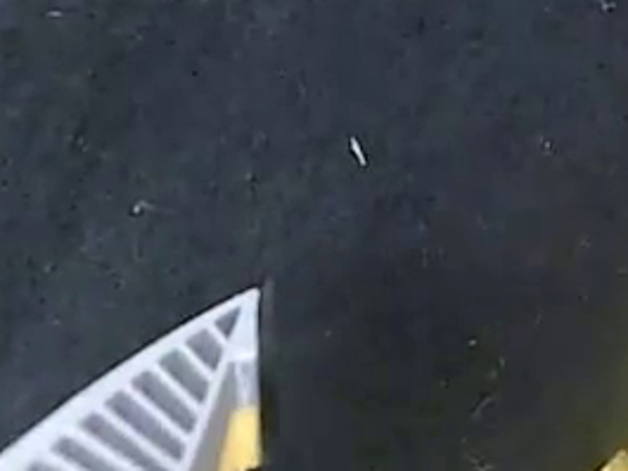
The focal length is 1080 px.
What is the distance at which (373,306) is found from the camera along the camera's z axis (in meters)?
0.154

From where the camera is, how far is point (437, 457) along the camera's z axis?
0.156 m

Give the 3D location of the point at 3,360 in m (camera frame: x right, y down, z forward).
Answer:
(-0.042, 0.017, 0.149)

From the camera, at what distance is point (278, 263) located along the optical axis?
0.152 metres

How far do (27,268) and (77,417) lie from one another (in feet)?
0.157

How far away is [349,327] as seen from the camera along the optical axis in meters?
0.154

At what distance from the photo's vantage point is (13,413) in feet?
0.490

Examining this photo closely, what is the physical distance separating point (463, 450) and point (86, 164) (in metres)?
0.067

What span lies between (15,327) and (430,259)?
5.8 centimetres

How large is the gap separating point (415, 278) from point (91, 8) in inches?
2.33

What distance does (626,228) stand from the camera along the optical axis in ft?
0.515

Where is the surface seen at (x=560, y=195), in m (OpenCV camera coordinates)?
(0.036, -0.006, 0.156)

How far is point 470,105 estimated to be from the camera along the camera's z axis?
0.154 metres

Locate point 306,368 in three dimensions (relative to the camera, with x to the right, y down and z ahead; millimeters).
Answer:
(-1, 19, 153)

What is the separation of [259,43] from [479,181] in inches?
1.46

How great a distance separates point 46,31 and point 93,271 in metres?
0.034

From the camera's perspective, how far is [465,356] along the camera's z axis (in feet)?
0.510

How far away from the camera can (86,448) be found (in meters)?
0.102
